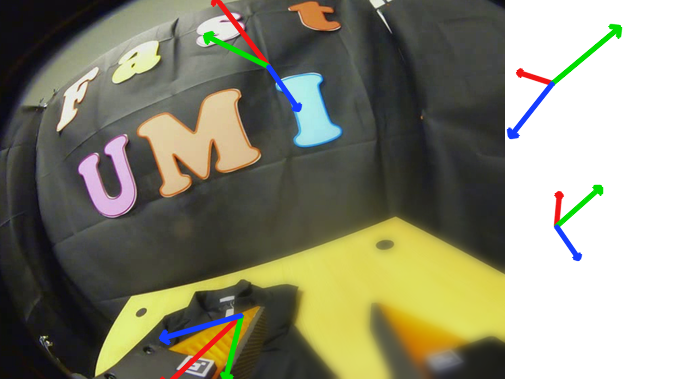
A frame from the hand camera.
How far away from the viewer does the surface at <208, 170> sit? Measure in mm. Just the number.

699

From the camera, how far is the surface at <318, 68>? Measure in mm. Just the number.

664

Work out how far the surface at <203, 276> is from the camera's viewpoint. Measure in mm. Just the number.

734

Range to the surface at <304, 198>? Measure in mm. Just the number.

708

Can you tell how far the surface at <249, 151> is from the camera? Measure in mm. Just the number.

694

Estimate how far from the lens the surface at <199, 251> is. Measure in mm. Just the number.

724

